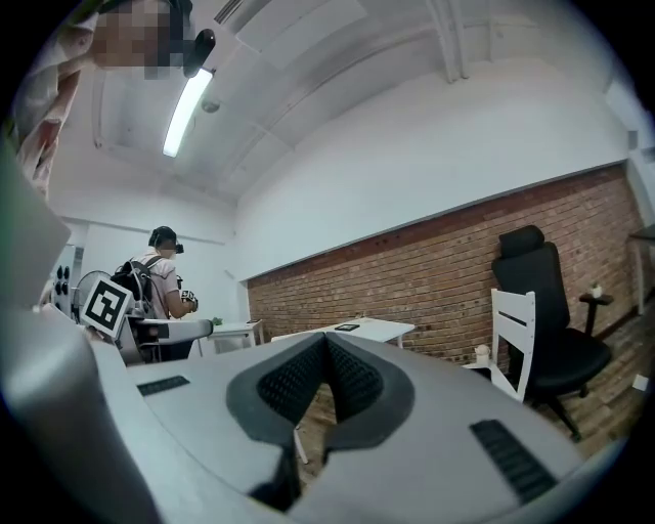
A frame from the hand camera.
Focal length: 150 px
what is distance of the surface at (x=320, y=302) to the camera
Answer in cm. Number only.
159

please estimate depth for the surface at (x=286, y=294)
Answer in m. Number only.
1.91

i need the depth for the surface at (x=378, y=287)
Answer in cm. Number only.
127

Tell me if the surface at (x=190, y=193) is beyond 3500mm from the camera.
no

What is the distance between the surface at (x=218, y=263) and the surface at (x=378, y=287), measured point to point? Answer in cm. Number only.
251

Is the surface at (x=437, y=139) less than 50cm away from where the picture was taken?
no

